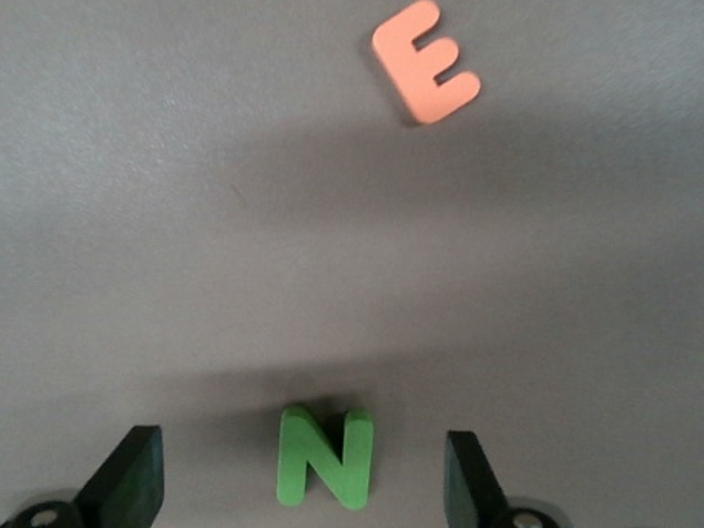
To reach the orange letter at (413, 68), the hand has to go right.
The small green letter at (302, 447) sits 2.4 cm from the gripper's fingertips.
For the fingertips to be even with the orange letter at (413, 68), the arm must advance 1.6 cm.
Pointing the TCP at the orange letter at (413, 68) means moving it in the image up.
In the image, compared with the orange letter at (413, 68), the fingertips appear lower.
